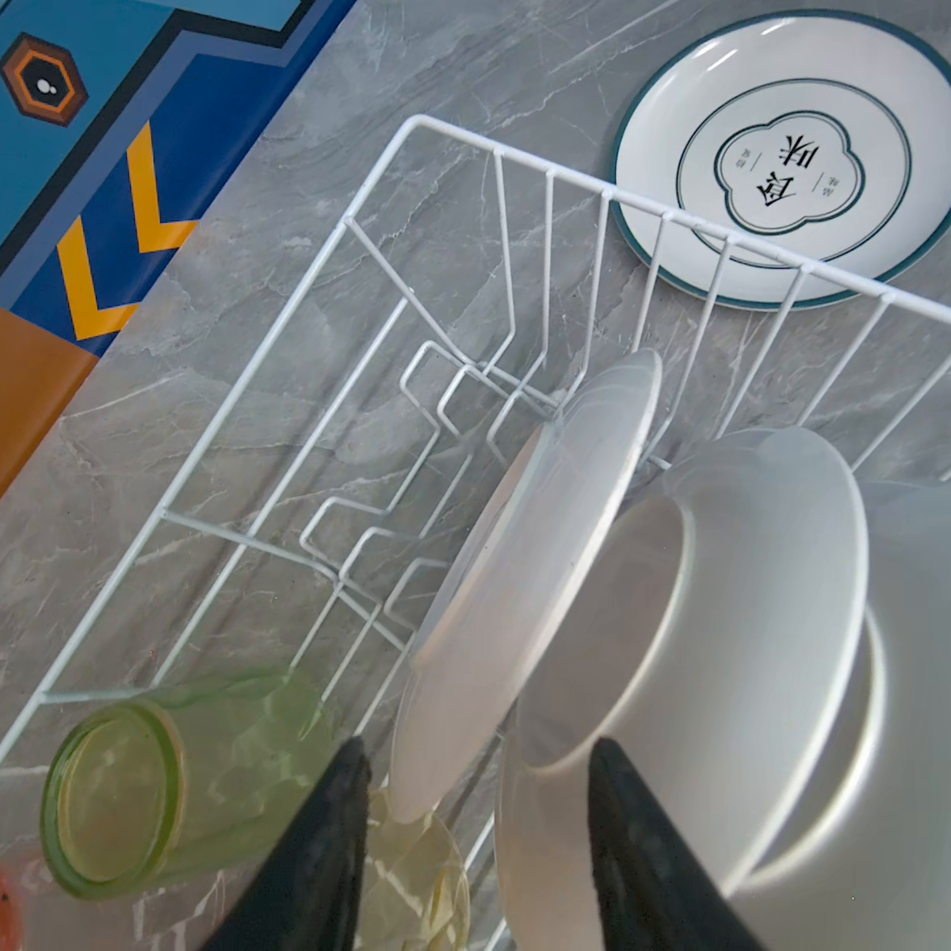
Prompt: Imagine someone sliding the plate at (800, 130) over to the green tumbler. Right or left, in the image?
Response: Left.

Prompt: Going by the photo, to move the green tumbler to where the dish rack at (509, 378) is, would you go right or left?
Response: Right.

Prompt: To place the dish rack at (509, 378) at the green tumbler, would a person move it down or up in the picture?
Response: Down.

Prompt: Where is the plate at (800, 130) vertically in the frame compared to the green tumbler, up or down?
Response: Up.

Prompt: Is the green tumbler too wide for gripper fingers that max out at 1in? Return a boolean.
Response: True

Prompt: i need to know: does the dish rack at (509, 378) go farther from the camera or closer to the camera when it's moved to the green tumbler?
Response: Closer.

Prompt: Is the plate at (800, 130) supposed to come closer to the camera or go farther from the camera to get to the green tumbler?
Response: Closer.

